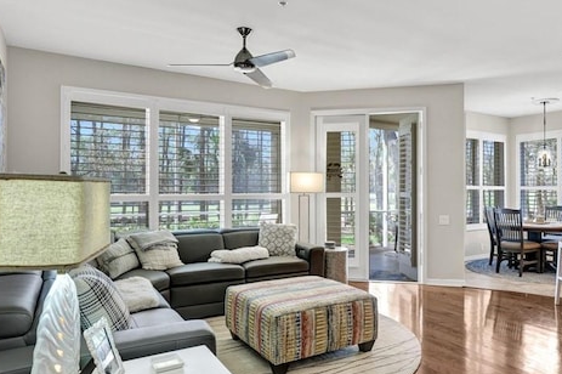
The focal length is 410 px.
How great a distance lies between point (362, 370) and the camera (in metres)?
2.94

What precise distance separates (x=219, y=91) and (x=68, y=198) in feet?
15.2

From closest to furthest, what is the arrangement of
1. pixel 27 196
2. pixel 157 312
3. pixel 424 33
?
pixel 27 196, pixel 157 312, pixel 424 33

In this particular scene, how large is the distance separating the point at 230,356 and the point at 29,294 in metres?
1.63

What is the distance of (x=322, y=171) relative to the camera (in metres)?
6.15

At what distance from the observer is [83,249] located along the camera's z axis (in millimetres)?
1241

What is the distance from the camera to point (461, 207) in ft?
18.3

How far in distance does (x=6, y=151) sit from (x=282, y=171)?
3259 millimetres

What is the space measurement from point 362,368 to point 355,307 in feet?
1.42

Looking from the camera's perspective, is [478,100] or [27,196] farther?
[478,100]

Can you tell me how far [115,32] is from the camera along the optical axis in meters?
3.99

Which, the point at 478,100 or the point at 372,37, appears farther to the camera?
the point at 478,100

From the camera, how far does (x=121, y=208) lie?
5092 millimetres

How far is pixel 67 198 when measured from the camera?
1219 mm

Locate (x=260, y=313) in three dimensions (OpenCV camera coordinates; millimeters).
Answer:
(-142, 925, 3016)

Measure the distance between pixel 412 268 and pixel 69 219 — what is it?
19.6ft

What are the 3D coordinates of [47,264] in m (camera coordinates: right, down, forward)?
(-0.64, 0.21, 1.20)

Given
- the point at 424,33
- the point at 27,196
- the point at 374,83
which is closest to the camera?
the point at 27,196

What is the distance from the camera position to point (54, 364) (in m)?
1.32

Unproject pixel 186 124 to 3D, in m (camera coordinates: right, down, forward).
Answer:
(-1.21, -0.81, 5.48)

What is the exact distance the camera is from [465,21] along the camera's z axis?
3450 millimetres

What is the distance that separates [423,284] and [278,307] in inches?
133

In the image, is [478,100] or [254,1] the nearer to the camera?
[254,1]
